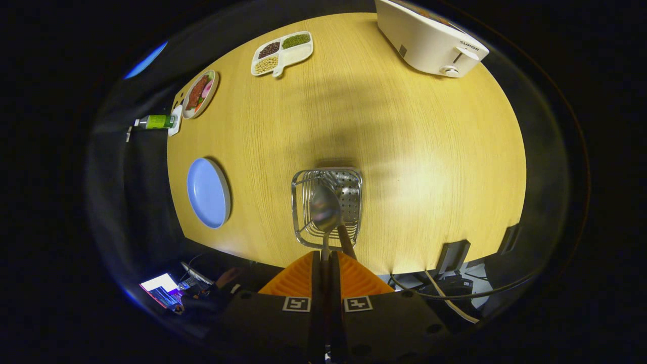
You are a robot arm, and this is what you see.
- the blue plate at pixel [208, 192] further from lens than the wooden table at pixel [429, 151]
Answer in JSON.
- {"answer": true}
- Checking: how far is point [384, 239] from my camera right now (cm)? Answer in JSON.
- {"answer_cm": 26.6}
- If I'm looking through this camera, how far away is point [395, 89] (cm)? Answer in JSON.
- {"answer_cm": 19.9}
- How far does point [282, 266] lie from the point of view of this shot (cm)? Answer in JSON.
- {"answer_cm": 35.2}
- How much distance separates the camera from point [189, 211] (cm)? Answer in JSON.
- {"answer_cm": 44.6}
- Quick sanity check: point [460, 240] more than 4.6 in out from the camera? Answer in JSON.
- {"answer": true}
